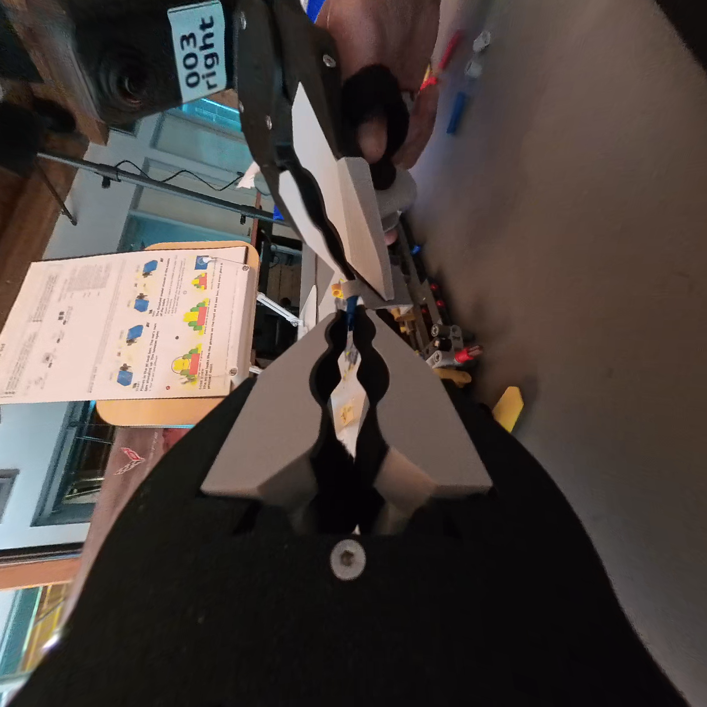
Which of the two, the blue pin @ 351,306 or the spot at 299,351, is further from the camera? the blue pin @ 351,306
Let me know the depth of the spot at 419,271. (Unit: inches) ~9.0 in
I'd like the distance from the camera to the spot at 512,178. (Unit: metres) ~0.162 m
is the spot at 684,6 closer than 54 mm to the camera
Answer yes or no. no
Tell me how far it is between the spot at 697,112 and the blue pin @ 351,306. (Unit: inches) ~5.2 in
